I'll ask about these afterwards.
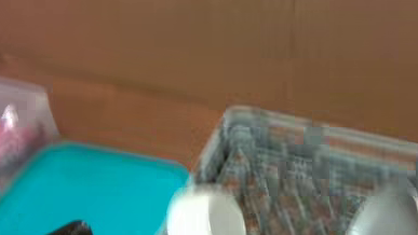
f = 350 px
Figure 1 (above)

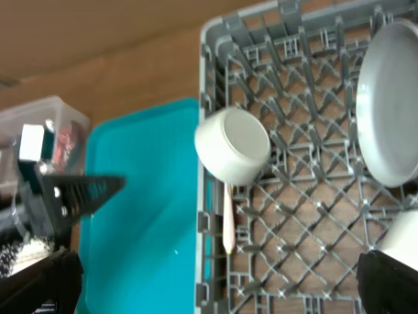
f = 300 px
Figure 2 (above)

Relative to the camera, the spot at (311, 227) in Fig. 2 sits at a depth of 43 centimetres.
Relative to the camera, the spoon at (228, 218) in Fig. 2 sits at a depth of 46 centimetres.
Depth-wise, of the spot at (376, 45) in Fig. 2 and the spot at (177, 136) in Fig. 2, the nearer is the spot at (376, 45) in Fig. 2.
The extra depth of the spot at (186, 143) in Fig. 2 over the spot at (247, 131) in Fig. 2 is 16 centimetres.
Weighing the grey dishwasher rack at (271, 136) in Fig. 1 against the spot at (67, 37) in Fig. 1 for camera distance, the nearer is the grey dishwasher rack at (271, 136) in Fig. 1.
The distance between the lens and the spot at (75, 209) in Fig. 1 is 61 centimetres.
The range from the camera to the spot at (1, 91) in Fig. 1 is 75 centimetres.
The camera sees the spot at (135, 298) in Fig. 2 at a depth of 54 centimetres.
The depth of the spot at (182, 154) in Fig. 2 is 58 centimetres.
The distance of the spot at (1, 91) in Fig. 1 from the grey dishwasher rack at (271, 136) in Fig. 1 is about 54 centimetres.
